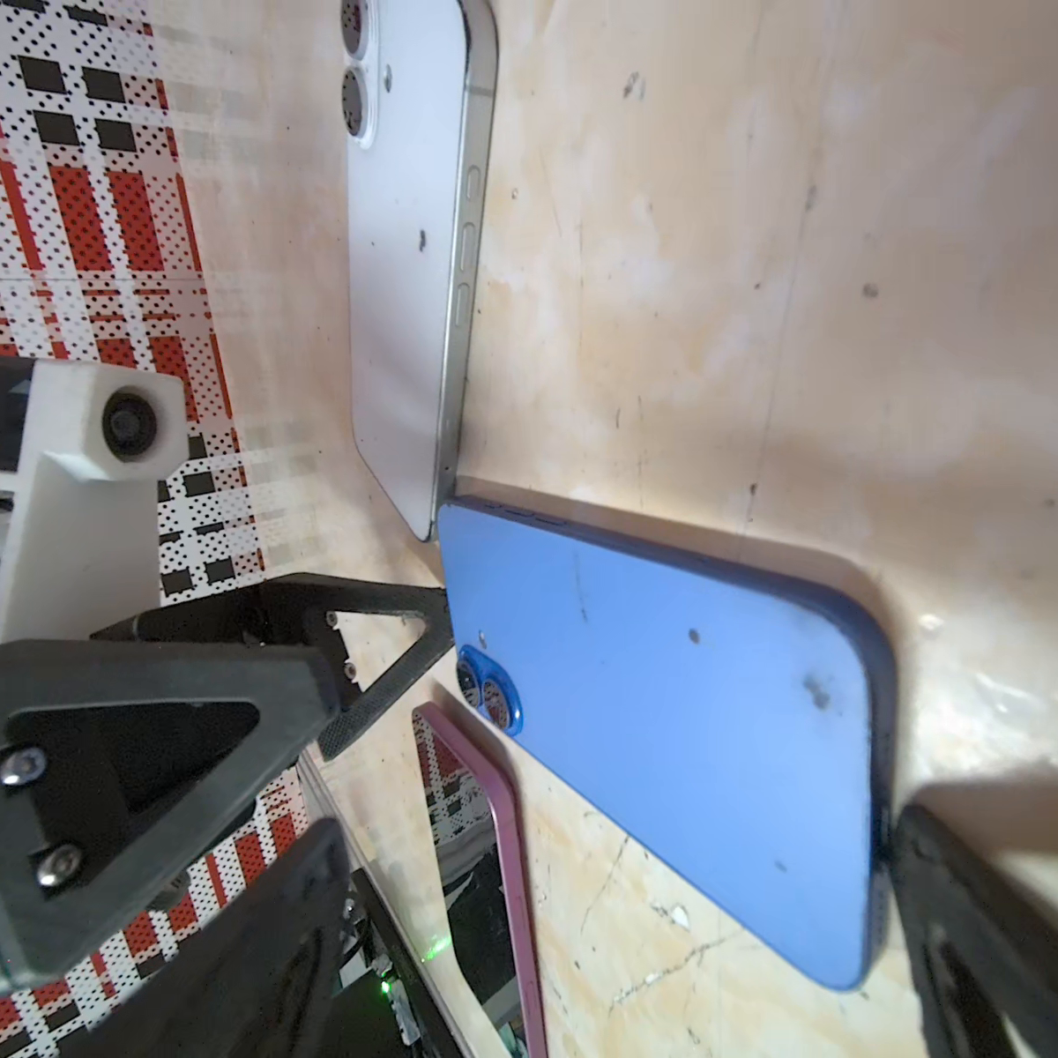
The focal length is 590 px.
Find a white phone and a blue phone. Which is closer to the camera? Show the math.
White phone: pixel (418, 85), depth: about 14.5 cm
Blue phone: pixel (695, 681), depth: about 11.5 cm
Comparison: 11.5 < 14.5
Closer: blue phone
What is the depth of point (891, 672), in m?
0.090
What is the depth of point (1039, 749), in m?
0.078
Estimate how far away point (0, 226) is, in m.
0.420
